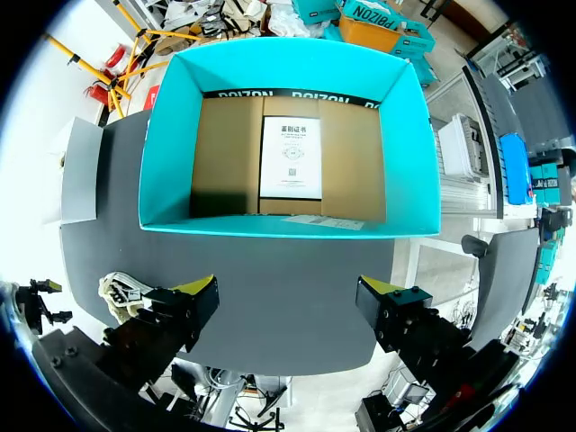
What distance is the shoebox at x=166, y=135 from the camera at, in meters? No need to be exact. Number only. 0.23
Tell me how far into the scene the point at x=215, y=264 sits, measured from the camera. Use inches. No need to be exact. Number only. 14
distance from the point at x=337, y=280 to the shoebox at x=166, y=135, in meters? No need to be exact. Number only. 0.40
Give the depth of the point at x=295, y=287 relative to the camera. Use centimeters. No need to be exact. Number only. 35
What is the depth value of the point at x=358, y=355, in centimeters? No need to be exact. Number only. 36
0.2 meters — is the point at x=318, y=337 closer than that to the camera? Nope.
